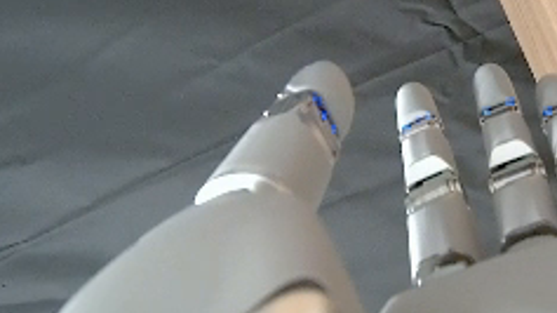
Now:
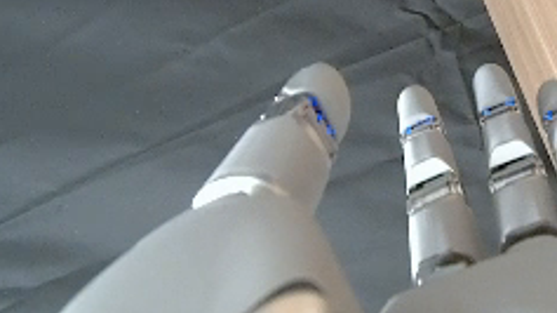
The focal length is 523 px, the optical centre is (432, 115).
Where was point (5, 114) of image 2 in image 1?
[39, 130]
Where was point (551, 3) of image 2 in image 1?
out of view
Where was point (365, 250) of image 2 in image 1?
[392, 260]
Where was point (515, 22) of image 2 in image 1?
[540, 36]
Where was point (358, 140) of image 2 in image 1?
[376, 150]
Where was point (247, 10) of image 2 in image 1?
[273, 26]
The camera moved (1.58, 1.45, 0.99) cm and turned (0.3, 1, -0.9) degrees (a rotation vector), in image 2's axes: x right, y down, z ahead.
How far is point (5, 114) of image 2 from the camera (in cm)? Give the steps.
Same point in image 1: (39, 130)
Lens distortion: small
Without the rotation = (39, 130) rotated by (-0.3, -1, 0.9) degrees = (24, 127)
Parallax in x = 24 − 5 = 19 px
Pixels from centre = 24 − 432 = -408 px
Depth = (focal length × move right − pixels from centre × move ahead) ÷ parallax = (523 × 1.58 − (-408) × 0.99) ÷ 19 = (826.34 − (-403.92)) ÷ 19 = 1230.26 ÷ 19 = 64.8 cm
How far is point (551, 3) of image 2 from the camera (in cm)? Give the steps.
Same point in image 1: out of view, so can't triangulate
Depth by eye ≈ 30.4 cm
